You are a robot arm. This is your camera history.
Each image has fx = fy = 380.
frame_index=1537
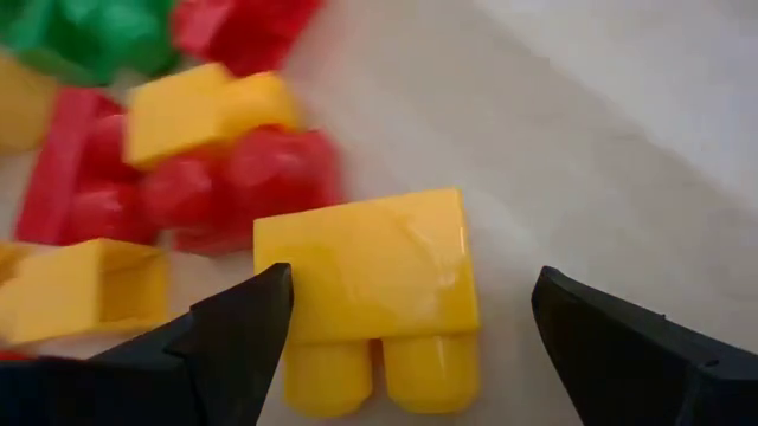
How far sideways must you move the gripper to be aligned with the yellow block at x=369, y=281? Left by 1.3 cm
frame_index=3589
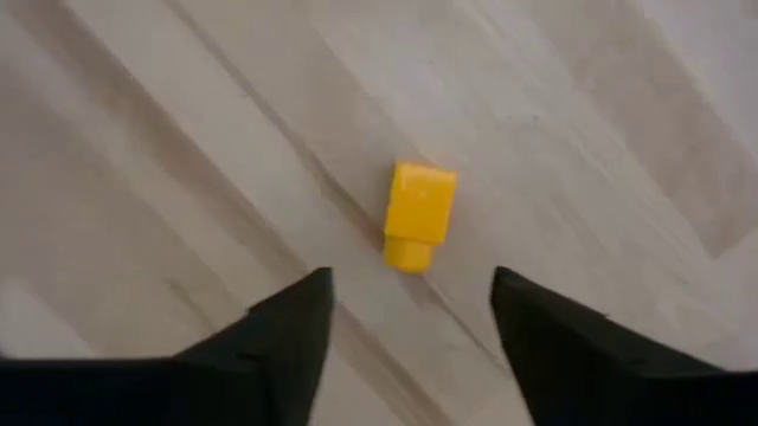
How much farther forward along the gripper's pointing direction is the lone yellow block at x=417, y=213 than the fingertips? Around 9.5 cm
